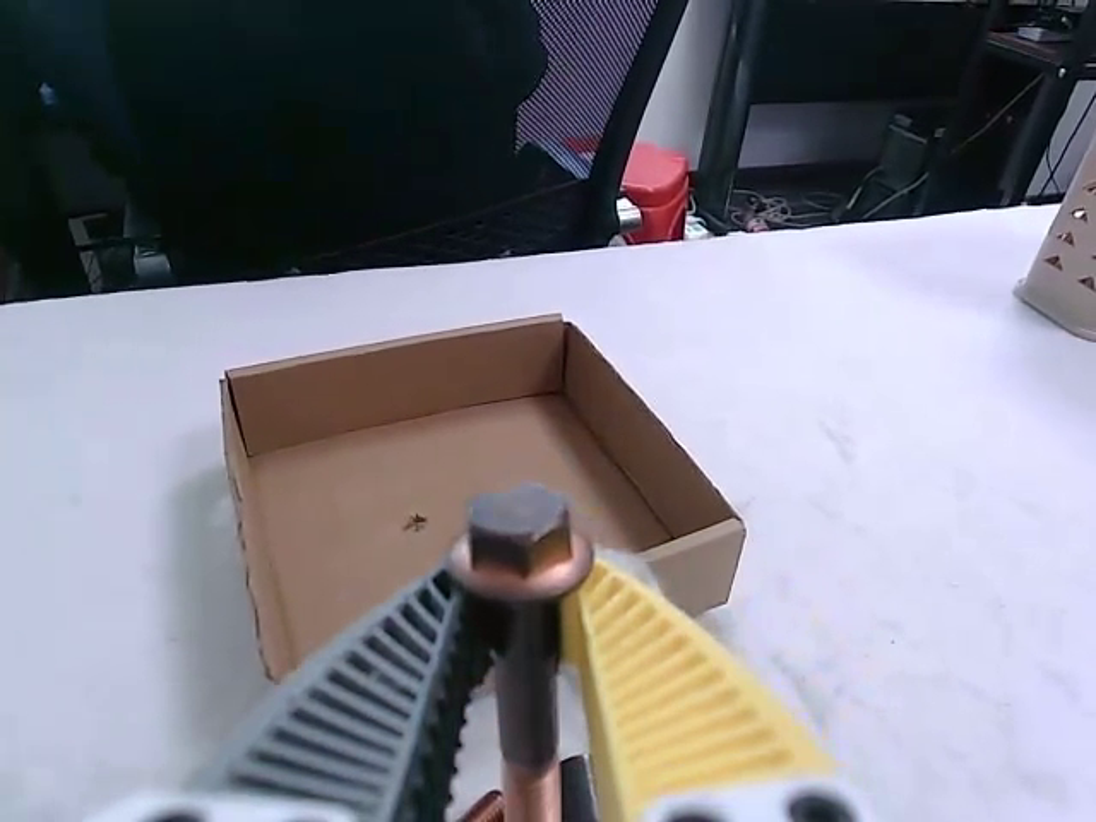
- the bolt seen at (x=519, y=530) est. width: 14 millimetres
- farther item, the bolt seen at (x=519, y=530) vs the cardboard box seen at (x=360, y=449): the cardboard box
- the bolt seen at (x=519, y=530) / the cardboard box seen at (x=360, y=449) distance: 251 millimetres
